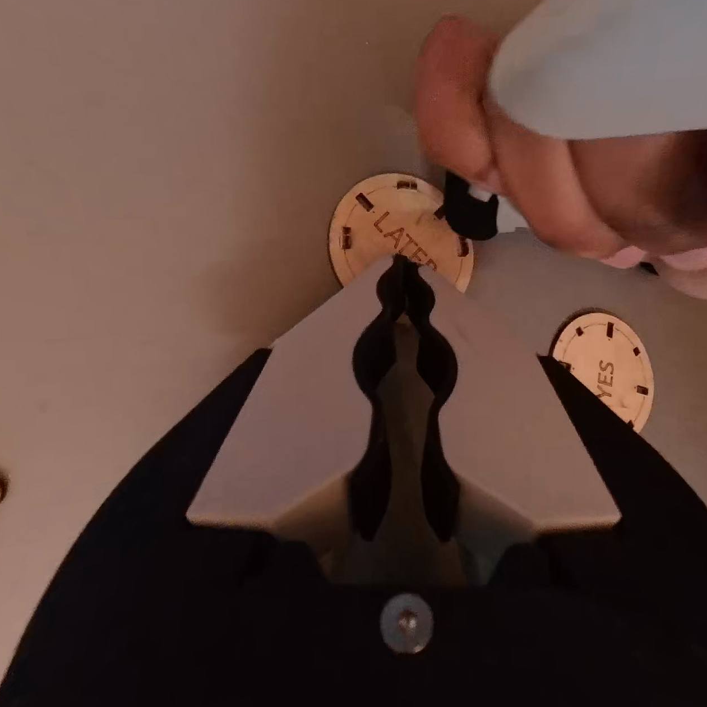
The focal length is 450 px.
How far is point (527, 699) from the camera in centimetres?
4.6

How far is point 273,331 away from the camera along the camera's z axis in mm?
140

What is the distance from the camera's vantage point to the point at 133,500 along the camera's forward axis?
0.074 meters

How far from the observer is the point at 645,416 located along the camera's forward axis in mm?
173

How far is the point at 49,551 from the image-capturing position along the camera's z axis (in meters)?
0.124

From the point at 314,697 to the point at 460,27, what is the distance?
4.32 inches

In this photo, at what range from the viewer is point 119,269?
0.429 feet

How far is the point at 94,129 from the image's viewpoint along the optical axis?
0.131 metres

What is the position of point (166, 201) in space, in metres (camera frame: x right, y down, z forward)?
(-0.052, -0.045, 0.135)

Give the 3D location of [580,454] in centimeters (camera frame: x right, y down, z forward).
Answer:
(3.8, 1.6, 7.2)

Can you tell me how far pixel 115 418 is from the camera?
129 millimetres

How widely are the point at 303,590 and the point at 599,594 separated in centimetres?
3.6

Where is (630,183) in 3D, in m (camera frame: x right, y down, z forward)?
(0.046, -0.028, 0.067)

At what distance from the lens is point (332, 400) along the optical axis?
0.285 ft
